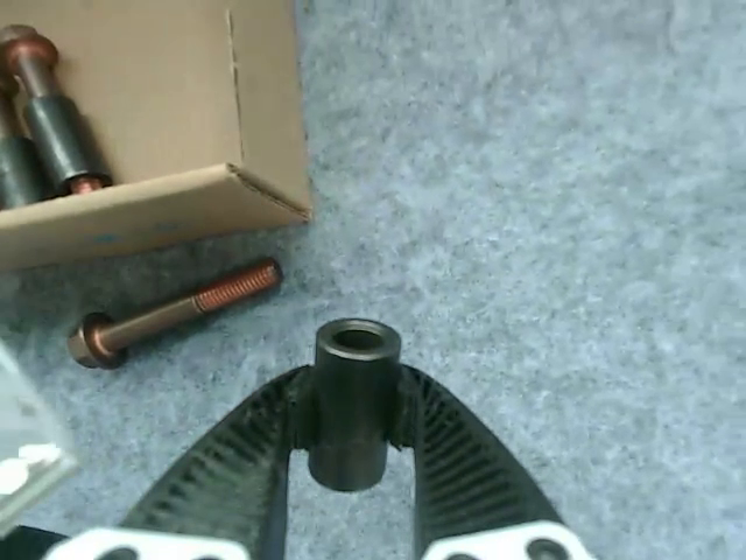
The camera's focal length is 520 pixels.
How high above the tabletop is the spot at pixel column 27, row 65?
It's 1.7 cm up.
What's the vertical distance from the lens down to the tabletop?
The camera is at 16.4 cm.
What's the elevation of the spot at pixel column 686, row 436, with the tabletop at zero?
It's 0.0 cm up.
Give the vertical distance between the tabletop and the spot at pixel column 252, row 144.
It's 4.4 cm up.
